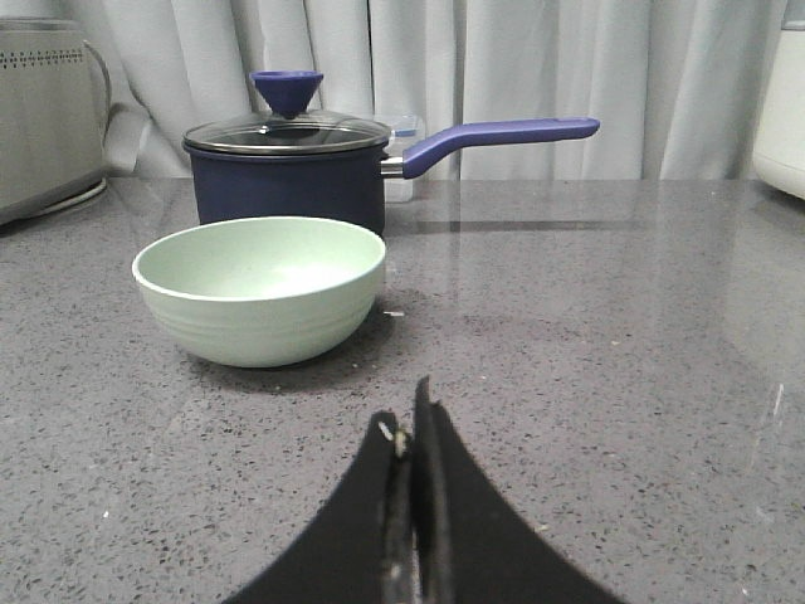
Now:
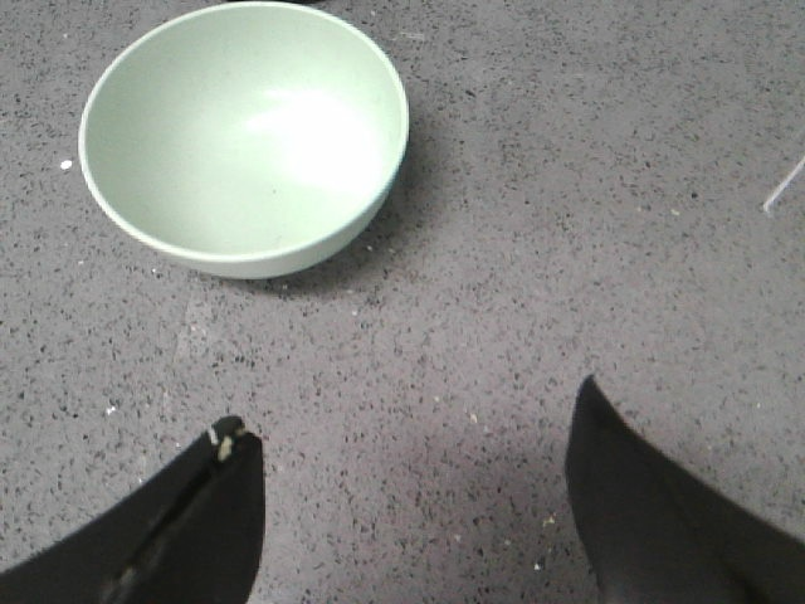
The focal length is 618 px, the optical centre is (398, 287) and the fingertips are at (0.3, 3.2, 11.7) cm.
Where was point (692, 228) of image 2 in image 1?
[632, 350]
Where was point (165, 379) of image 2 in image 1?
[153, 445]
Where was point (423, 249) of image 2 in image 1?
[402, 366]
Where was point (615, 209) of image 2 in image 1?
[564, 343]
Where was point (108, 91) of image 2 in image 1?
[156, 251]
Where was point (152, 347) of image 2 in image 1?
[146, 426]
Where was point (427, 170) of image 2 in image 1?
[404, 328]
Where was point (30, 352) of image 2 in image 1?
[28, 433]
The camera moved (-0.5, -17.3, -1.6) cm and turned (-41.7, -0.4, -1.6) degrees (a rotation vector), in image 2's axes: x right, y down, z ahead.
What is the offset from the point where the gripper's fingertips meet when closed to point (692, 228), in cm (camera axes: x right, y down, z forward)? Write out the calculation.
In image 1: (632, 350)
Lens distortion: small
Corrected for the turn = (632, 350) rotated by (41.7, 0.4, 1.6) degrees = (695, -151)
Parallax in y = -151 - 228 = -379 px
Pixels from centre = -151 - 287 = -438 px
Depth = (focal length * move down - pixels from centre * move ahead) / parallax = (618 * (-17.3) - (-438) * (-1.6)) / (-379) = (-10691.4 - 700.8) / (-379) = -11392.2 / (-379) = 30.1 cm
Right of the camera = (x - centre x) * depth / focal length = (692 - 398) * 30.1 / 618 = 14.3 cm
Down from the camera = (y - centre y) * depth / focal length = (228 - 287) * 30.1 / 618 = -2.9 cm
From the fingertips = (right, down, depth) - fingertips = (14.3, -2.9, 30.1) - (0.3, 3.2, 11.7) = (14.0, -6.1, 18.4) cm
Between the fingers? no
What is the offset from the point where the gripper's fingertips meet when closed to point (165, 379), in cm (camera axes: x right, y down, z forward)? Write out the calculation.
In image 1: (153, 445)
Lens distortion: small
Corrected for the turn = (153, 445) rotated by (41.7, 0.4, 1.6) degrees = (137, -41)
Parallax in y = -41 - 379 = -420 px
Pixels from centre = -41 - 287 = -328 px
Depth = (focal length * move down - pixels from centre * move ahead) / parallax = (618 * (-17.3) - (-328) * (-1.6)) / (-420) = (-10691.4 - 524.8) / (-420) = -11216.2 / (-420) = 26.7 cm
Right of the camera = (x - centre x) * depth / focal length = (165 - 398) * 26.7 / 618 = -10.1 cm
Down from the camera = (y - centre y) * depth / focal length = (379 - 287) * 26.7 / 618 = 4.0 cm
From the fingertips = (right, down, depth) - fingertips = (-10.1, 4.0, 26.7) - (0.3, 3.2, 11.7) = (-10.4, 0.8, 15.0) cm
Between the fingers? no
